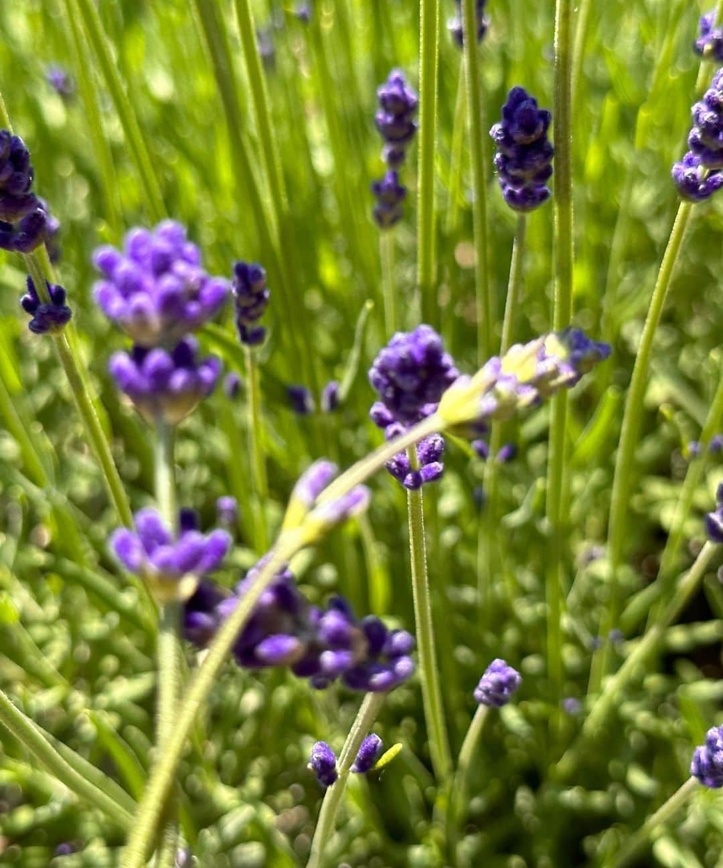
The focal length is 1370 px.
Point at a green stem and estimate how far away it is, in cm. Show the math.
Pixel: (632, 435)
Edge pixels: (590, 688), (684, 202)
Size in the image = √((684 − 590)² + (688 − 202)²) = 495 px
Actual size ≈ 11.0 cm
Distance from the camera = focal length × actual size / size in the image = 1370 × 11.0 / 495 = 30.4 cm
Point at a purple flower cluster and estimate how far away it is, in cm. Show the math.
Pixel: (306, 636)
Edge pixels: (187, 602), (413, 666)
Size in the image = √((413 − 187)² + (666 − 602)²) = 235 px
Actual size ≈ 3.0 cm
Distance from the camera = focal length × actual size / size in the image = 1370 × 3.0 / 235 = 17.5 cm
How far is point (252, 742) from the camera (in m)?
0.40
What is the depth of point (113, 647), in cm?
39.2
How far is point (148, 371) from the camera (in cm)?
17.7
